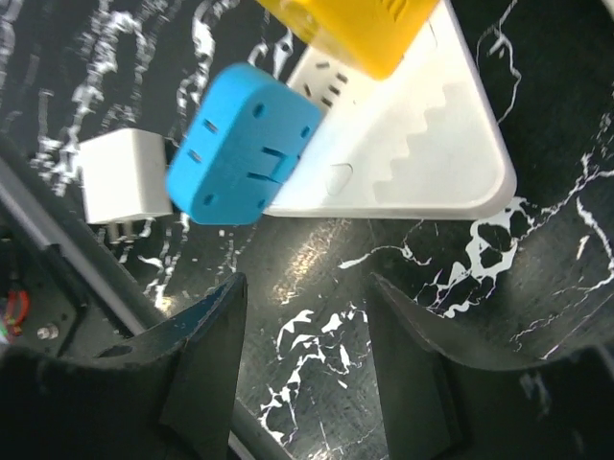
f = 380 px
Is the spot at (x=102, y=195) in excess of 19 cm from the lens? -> yes
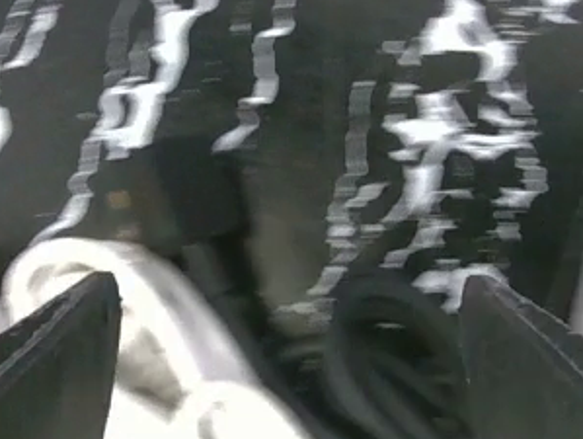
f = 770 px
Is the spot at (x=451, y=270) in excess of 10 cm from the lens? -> yes
